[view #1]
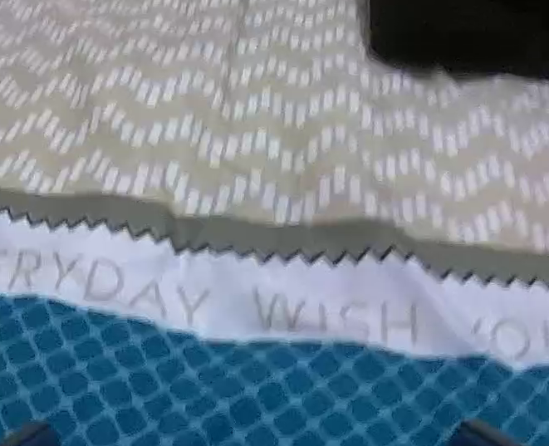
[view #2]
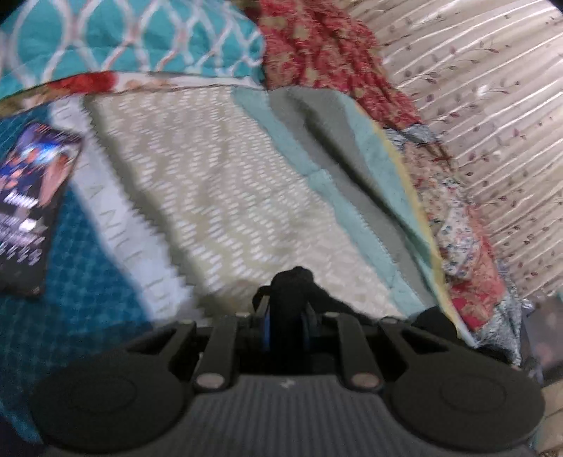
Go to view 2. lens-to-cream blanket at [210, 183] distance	27.1 centimeters
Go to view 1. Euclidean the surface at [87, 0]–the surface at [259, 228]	26.2 centimeters
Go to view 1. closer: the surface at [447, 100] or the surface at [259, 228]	the surface at [259, 228]
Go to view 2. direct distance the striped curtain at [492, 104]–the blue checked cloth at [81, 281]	146.8 centimeters
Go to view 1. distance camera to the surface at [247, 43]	37.1 centimeters
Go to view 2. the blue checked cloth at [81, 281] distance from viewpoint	13.3 centimeters
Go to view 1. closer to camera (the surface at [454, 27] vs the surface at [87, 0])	the surface at [454, 27]
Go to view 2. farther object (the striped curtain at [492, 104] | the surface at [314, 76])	the striped curtain at [492, 104]
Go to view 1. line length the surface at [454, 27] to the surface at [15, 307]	27.5 centimeters
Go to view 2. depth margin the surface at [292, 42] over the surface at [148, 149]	29.7 centimeters
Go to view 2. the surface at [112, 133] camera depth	20.7 centimeters
